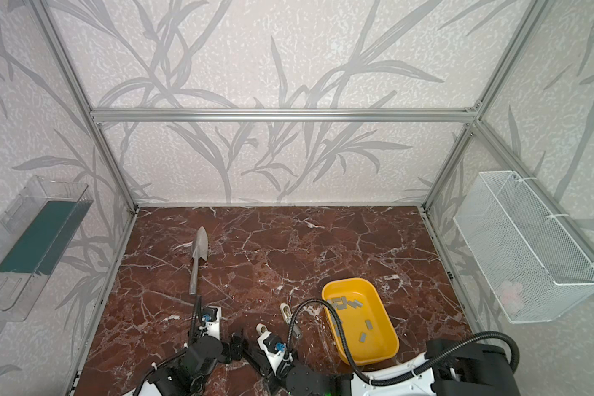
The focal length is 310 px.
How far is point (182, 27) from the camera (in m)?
0.799
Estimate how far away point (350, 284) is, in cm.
94.8
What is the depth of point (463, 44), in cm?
83.7
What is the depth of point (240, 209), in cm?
123.0
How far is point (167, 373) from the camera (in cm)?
64.7
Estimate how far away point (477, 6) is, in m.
0.768
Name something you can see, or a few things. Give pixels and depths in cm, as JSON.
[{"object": "white wire mesh basket", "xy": [549, 278], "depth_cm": 60.6}, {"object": "grey toy trowel", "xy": [200, 251], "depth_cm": 107.2}]
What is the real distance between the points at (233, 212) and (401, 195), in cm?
68.5
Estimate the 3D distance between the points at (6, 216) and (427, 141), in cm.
122.4
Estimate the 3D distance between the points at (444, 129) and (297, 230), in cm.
59.6
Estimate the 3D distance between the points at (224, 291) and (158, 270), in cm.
24.6
